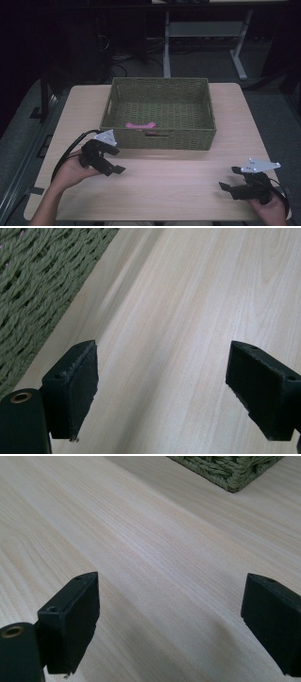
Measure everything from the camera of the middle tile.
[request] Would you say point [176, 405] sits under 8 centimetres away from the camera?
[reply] Nope.
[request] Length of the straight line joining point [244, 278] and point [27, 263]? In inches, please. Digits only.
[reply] 8.2
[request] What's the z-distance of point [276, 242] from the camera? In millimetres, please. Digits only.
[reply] 247
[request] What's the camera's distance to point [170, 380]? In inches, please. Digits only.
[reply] 7.2
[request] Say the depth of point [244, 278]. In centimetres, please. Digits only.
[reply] 22.6
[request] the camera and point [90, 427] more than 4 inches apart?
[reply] Yep.
